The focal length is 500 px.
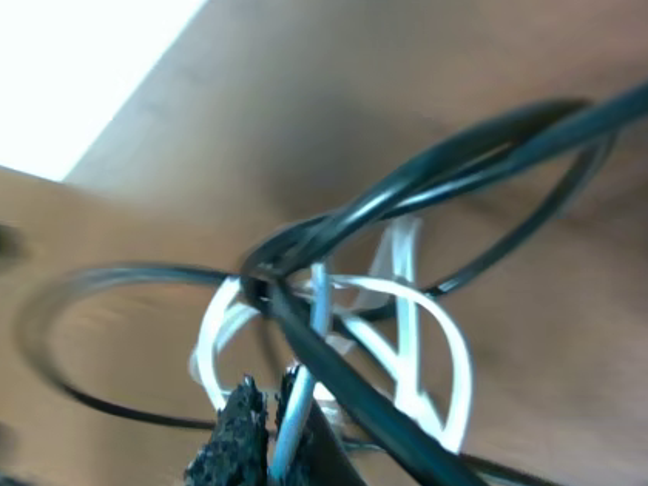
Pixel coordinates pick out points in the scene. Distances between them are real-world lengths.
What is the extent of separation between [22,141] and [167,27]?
42.2 centimetres

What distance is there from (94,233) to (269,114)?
0.416 metres

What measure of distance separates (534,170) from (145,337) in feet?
1.205

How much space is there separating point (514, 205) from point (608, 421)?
0.084 m

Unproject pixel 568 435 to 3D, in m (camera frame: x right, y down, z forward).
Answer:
(0.080, 0.064, 0.176)

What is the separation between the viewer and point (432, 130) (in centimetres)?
25.4

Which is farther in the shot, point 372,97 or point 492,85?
point 372,97

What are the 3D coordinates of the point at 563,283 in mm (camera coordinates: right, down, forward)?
(84, 14, 191)

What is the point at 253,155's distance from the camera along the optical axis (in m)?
0.383

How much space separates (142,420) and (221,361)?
0.134 meters

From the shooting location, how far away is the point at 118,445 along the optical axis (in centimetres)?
44.2

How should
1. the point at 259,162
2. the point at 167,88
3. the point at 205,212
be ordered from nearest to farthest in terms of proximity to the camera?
1. the point at 259,162
2. the point at 205,212
3. the point at 167,88

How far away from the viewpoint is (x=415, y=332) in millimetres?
223

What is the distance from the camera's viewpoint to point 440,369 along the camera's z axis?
0.218 metres

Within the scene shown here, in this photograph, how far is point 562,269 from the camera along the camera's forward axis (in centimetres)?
19.2

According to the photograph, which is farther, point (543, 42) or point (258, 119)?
point (258, 119)

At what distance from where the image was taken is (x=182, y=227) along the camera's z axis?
44.9 cm

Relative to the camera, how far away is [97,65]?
2.111 feet

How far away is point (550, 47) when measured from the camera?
0.218 metres

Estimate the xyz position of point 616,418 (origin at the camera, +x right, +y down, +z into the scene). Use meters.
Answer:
(0.090, 0.055, 0.168)

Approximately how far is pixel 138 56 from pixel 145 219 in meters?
0.246

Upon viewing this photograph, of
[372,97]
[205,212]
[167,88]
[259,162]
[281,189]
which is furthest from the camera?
[167,88]
